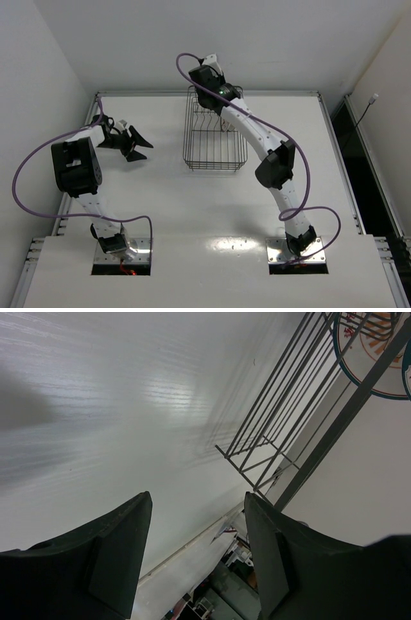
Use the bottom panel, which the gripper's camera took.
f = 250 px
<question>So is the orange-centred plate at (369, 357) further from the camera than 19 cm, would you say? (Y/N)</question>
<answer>Y.</answer>
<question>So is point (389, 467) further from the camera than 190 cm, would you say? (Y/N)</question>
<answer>N.</answer>
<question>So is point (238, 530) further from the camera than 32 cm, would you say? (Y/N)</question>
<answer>Y.</answer>
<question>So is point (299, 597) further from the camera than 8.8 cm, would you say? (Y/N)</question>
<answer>N.</answer>
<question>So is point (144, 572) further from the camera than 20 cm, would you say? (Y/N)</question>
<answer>Y.</answer>
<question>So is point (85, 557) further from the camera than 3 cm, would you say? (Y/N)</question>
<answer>Y.</answer>
